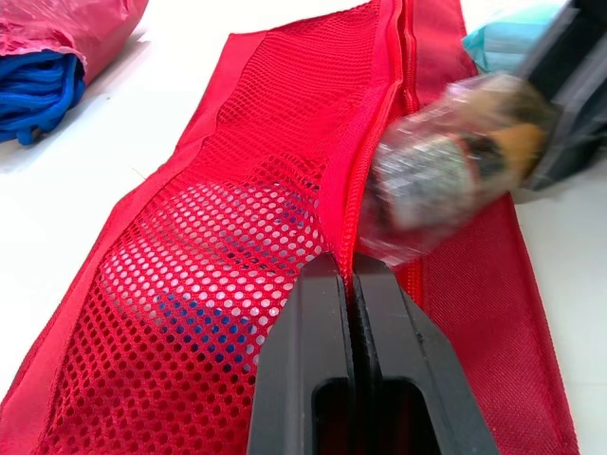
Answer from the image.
Operator: I want to know how far the surface at (28,85) is from the camera. Measure in centimetres.
Robot: 29.3
Operator: I'd like the distance from the camera to the surface at (304,290). Measure in centimetres.
Robot: 7.2
Operator: What is the distance between the camera and the surface at (137,85), in centimetres?
Robot: 34.6
Operator: How far from the camera would you say the surface at (268,66) is, in centimetres?
Robot: 23.1
